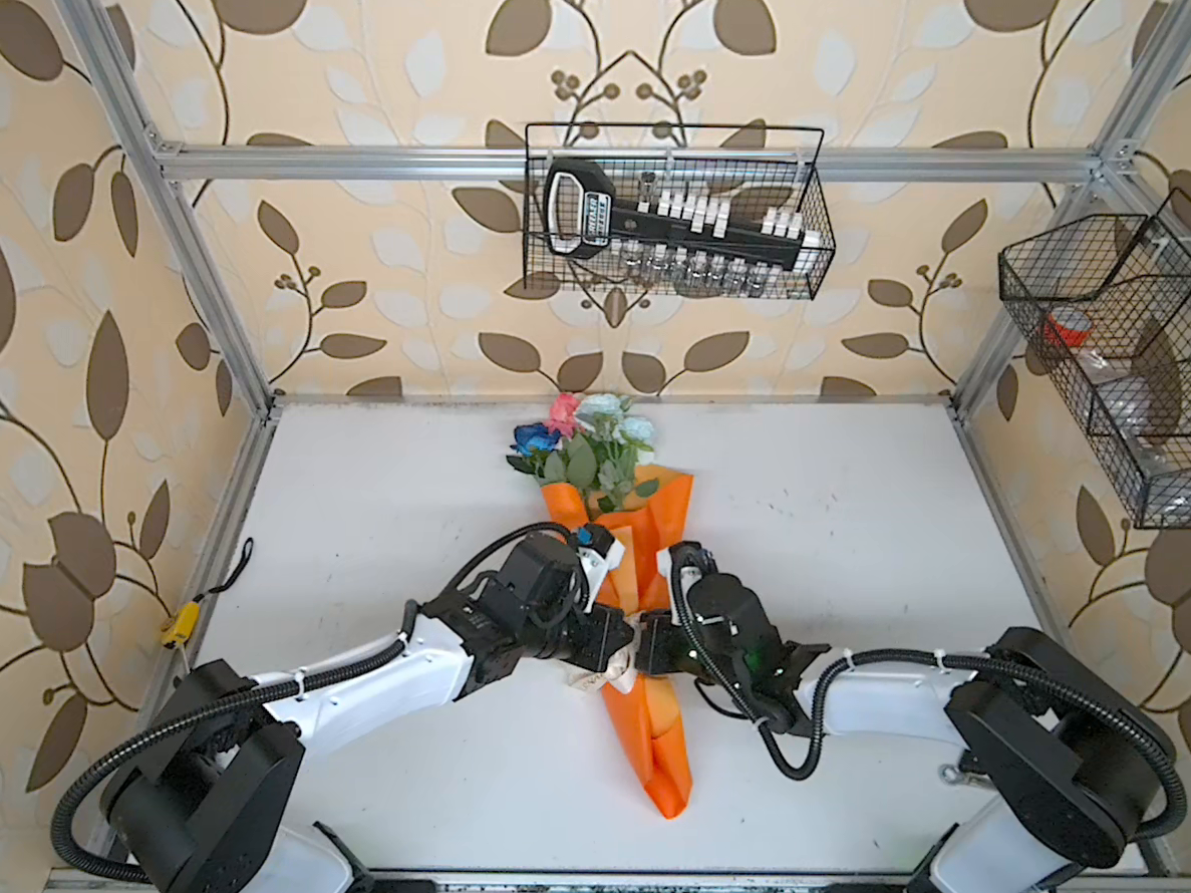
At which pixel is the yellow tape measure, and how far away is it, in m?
(184, 625), 0.991 m
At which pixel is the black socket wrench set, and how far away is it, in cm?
(678, 230), 85.7 cm
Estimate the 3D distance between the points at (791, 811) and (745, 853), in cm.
7.9
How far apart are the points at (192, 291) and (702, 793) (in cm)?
96.8
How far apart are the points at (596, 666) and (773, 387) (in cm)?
69.5
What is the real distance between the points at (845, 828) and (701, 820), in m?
0.163
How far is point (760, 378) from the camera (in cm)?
123.1
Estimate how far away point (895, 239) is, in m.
1.029
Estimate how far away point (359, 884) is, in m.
0.657
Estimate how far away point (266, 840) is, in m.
0.461
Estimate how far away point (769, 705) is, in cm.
68.0
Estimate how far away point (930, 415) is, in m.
1.223
